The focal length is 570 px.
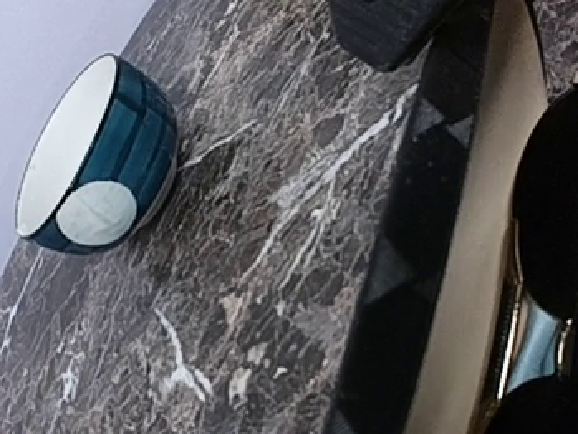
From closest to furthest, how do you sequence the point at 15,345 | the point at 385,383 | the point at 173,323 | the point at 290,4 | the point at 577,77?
the point at 385,383 → the point at 577,77 → the point at 173,323 → the point at 290,4 → the point at 15,345

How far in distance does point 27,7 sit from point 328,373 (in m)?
0.453

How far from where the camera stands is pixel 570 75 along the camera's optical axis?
165mm

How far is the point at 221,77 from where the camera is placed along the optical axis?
33.1 centimetres

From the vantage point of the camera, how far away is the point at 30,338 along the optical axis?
15.46 inches

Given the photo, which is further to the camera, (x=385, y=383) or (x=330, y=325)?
(x=330, y=325)

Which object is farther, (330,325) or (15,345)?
(15,345)

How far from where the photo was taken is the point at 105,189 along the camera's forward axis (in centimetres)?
26.5

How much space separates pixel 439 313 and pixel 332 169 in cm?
15.4

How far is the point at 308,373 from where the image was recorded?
19.2cm

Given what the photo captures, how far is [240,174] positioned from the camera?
273 mm

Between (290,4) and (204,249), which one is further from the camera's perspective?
(290,4)

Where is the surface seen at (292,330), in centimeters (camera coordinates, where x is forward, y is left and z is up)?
(20.6, -0.1, -4.2)

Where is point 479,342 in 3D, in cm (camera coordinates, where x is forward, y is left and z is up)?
(10.1, -3.6, -2.3)

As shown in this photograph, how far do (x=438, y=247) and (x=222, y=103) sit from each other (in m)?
0.254

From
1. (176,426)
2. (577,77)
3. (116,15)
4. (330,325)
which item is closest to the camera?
(577,77)

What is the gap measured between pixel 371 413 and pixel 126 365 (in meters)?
0.233

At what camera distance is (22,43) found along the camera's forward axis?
476mm

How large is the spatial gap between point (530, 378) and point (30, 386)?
35.9cm

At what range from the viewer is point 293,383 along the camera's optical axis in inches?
7.70

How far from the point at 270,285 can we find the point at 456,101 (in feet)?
0.491

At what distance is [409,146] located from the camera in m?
0.087

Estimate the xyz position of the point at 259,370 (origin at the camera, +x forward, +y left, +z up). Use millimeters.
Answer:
(210, 11, -58)
